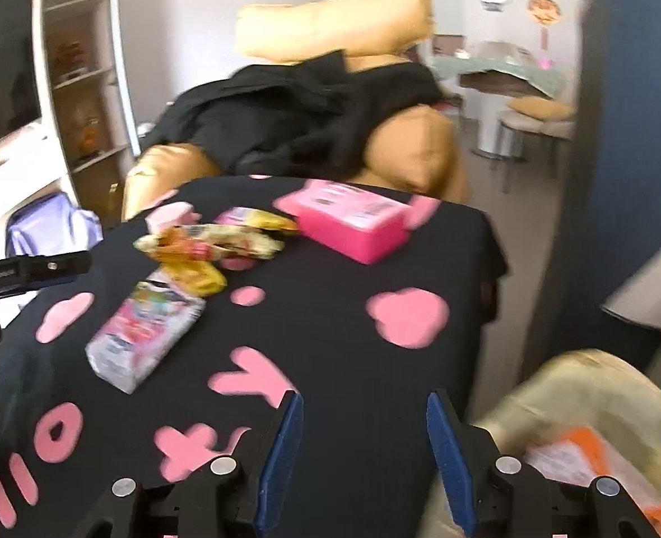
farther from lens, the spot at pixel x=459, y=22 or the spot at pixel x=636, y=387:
the spot at pixel x=459, y=22
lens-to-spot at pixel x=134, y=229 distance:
490 mm
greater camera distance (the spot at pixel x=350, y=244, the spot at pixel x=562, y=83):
the spot at pixel x=562, y=83
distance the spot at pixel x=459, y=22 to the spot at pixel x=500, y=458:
5792 mm
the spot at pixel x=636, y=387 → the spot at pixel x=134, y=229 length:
647 mm
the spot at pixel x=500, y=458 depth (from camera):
67 mm
